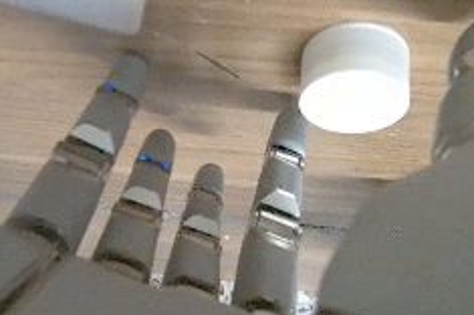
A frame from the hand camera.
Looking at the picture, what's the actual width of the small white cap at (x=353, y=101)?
About 34 mm

